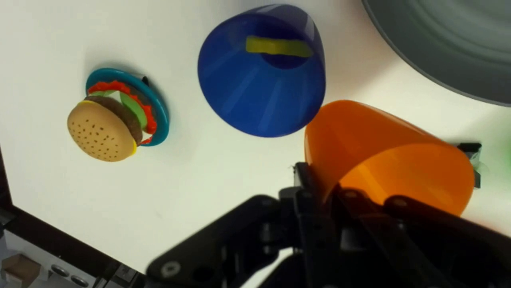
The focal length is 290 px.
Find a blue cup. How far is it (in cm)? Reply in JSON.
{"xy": [249, 102], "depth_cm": 20.1}
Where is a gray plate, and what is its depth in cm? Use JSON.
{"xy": [448, 35], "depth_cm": 18.4}
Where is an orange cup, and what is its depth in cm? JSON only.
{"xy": [400, 172], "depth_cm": 18.3}
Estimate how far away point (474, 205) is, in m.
0.29
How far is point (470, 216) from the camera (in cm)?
29.7
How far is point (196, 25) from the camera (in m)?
0.25
